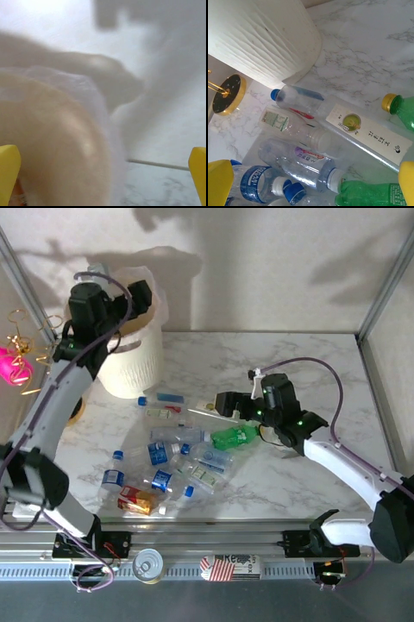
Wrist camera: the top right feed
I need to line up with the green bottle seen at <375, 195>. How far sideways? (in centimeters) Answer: 7.1 cm to the right
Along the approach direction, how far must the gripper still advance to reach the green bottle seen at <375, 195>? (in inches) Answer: 2.6 in
